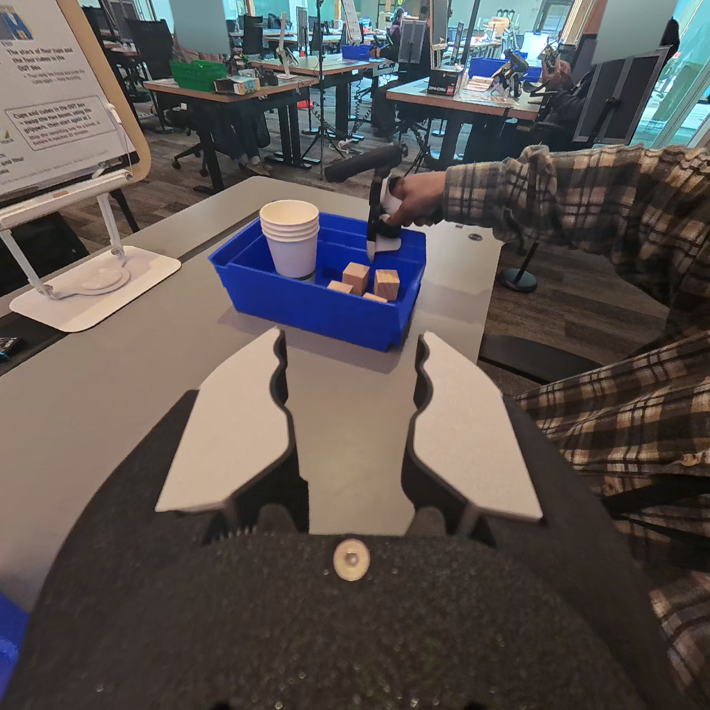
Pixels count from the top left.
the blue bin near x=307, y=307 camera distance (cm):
42.6
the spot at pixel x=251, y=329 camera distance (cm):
47.5
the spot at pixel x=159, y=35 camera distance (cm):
241.4
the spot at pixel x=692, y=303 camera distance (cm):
34.4
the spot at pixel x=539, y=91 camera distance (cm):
139.3
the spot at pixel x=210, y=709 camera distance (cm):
3.6
